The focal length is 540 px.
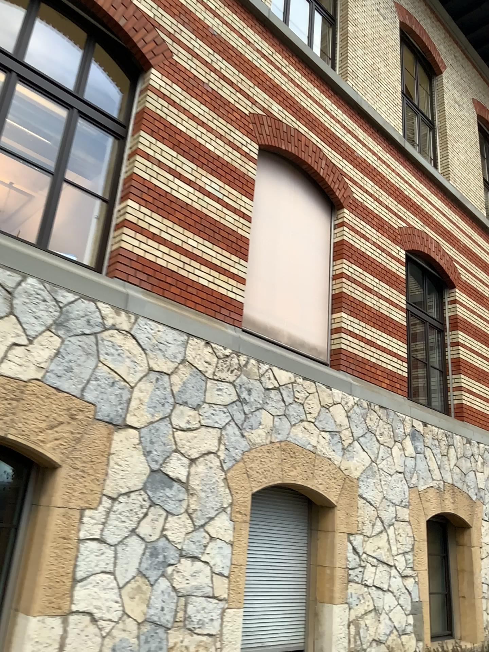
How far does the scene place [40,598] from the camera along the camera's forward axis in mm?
3600

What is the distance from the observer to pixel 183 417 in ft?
15.5

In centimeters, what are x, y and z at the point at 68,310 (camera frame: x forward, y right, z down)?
(417, -135, -6)

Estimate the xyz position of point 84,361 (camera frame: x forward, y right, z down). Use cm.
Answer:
(418, -123, 33)

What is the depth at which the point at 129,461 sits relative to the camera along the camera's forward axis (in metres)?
4.27

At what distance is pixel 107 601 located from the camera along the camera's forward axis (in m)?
3.89

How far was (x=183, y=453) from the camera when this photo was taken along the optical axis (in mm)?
4652

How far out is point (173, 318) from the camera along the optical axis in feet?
16.1

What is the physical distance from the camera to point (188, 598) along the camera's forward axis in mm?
4383

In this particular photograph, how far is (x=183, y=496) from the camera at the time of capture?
4.55 m

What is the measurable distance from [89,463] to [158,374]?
95 centimetres

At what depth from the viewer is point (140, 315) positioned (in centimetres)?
464

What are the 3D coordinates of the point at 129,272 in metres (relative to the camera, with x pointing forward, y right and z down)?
(4.96, -1.04, -0.43)

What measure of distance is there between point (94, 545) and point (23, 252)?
223 centimetres
